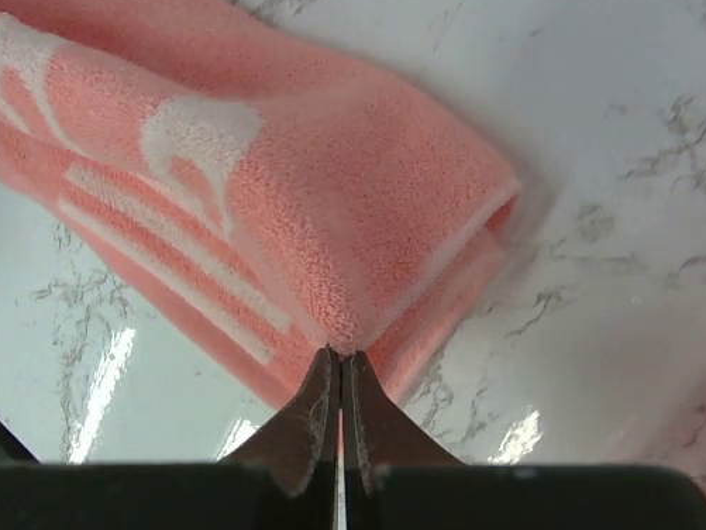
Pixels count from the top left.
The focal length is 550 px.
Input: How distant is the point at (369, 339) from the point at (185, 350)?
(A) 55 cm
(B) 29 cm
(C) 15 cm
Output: C
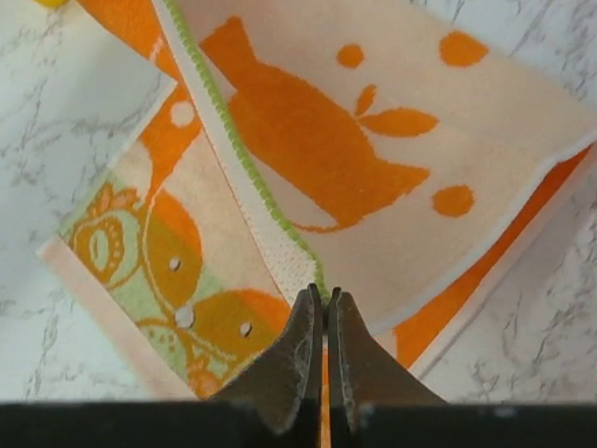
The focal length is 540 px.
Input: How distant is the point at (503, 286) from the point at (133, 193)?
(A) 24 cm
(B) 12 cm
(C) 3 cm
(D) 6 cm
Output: A
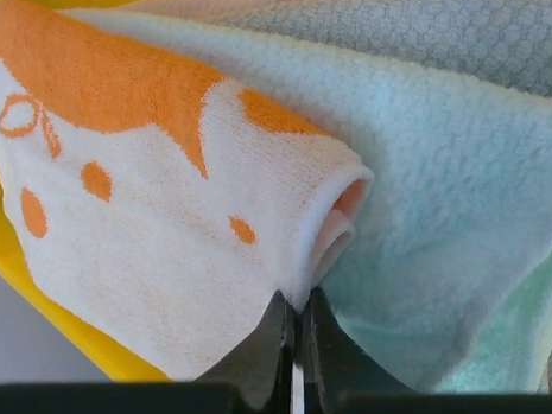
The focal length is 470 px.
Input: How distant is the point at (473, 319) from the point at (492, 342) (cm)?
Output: 1 cm.
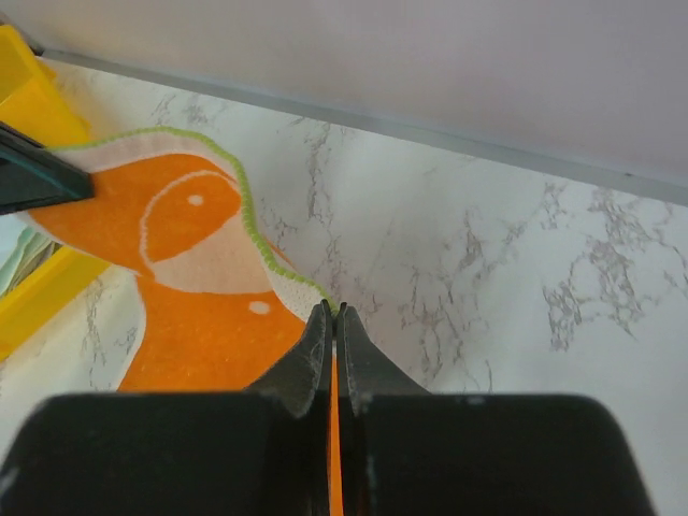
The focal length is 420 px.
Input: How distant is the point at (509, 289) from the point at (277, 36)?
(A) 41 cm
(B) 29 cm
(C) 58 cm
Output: B
